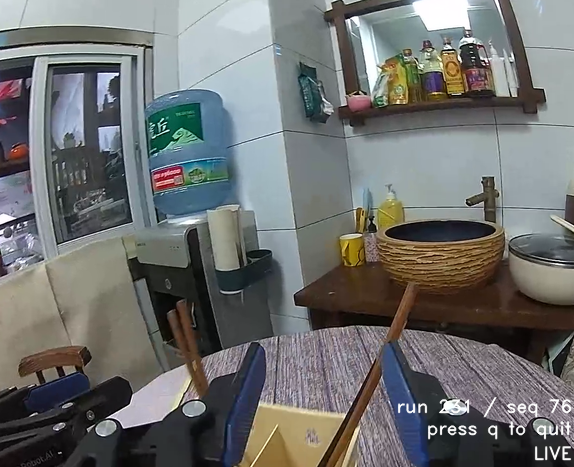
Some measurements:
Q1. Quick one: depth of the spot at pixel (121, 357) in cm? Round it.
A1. 91 centimetres

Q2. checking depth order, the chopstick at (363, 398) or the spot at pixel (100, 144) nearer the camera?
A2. the chopstick at (363, 398)

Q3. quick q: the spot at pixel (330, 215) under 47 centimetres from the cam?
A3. no

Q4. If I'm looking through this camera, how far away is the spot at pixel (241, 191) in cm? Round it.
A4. 103 centimetres

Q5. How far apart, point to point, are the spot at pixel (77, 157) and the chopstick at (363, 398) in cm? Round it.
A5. 116 centimetres

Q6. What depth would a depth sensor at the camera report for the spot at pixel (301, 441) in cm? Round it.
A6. 21 centimetres

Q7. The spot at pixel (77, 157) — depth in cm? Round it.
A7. 91 centimetres

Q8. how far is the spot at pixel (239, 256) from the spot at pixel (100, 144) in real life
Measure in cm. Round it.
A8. 72 centimetres

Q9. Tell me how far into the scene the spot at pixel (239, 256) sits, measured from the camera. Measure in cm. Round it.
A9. 83 centimetres

